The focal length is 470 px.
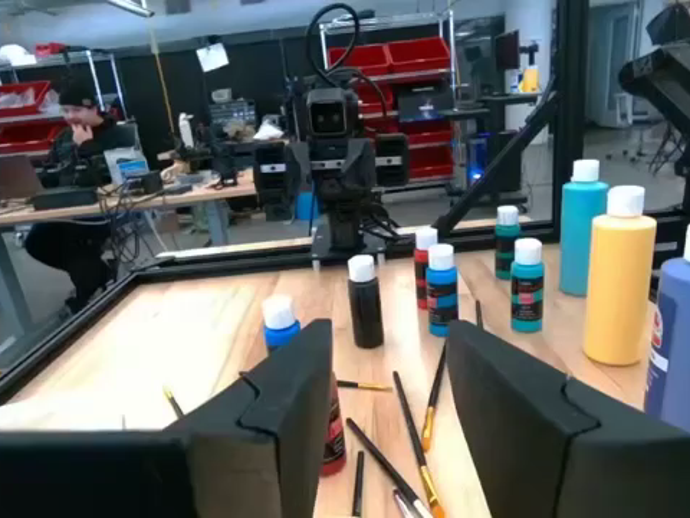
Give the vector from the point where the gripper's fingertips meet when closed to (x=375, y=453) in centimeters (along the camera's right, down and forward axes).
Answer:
(1.2, 12.9, 24.4)

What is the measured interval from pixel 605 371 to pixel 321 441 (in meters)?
0.419

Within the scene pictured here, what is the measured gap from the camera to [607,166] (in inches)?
193.69

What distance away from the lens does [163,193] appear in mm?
2101

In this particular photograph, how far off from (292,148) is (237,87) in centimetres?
428.2

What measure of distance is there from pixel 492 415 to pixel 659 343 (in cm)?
29.8

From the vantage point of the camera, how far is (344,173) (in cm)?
51.8

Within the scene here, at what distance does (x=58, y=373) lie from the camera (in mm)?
536

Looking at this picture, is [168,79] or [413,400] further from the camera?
[168,79]

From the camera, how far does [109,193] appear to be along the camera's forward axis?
213.8 cm

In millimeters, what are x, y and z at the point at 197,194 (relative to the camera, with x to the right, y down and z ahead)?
(-631, -274, 2004)

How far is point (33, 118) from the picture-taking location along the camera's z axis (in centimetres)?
408.7

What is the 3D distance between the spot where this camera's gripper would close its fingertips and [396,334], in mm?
433

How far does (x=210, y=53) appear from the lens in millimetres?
4379

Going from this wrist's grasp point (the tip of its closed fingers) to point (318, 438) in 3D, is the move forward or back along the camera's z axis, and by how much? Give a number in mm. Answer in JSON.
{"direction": "back", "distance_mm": 24}

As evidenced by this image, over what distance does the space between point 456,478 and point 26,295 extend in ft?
11.596

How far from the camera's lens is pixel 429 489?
1.033ft

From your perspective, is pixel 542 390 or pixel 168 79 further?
pixel 168 79

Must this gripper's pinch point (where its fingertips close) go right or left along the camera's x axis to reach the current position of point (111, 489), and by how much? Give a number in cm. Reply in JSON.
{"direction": "left", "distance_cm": 2.9}

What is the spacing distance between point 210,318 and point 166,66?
445.6cm

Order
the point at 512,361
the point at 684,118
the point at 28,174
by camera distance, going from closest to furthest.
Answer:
1. the point at 512,361
2. the point at 684,118
3. the point at 28,174

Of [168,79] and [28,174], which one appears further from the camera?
[168,79]

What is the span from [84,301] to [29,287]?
27.20 inches

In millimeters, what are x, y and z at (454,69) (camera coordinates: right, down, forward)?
(1006, -1727, 4240)

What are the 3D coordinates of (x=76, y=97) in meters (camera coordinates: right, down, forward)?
(-1.434, -0.865, 2.493)

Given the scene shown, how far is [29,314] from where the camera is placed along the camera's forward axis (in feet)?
8.836

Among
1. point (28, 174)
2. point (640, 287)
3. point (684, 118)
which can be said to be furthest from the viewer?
point (28, 174)
